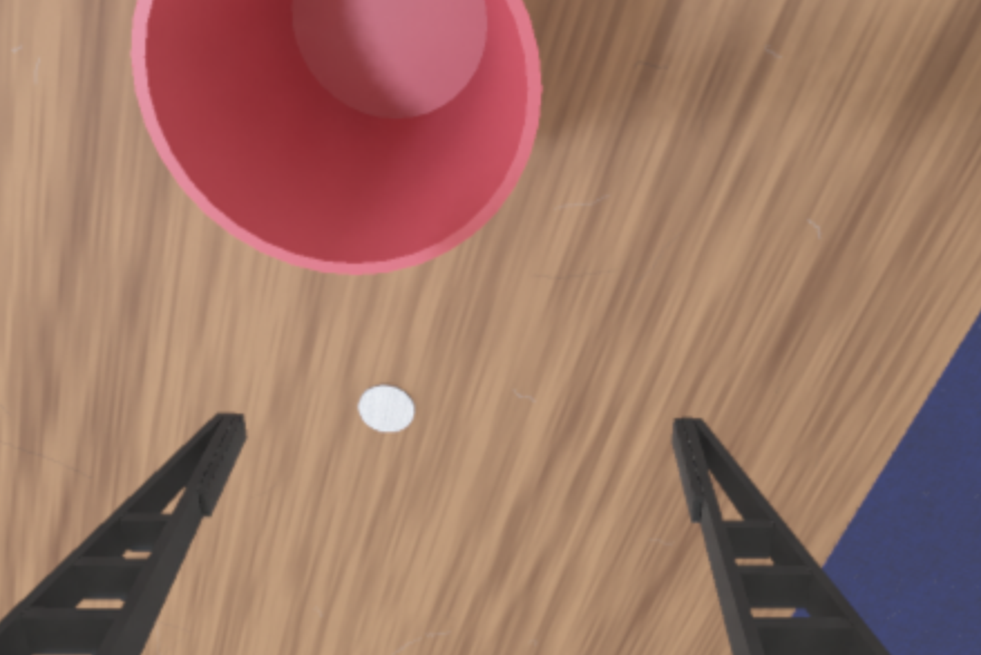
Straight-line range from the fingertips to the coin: 178 mm.
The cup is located 154 mm from the end effector's fingertips.
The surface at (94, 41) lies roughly 196 mm from the fingertips.
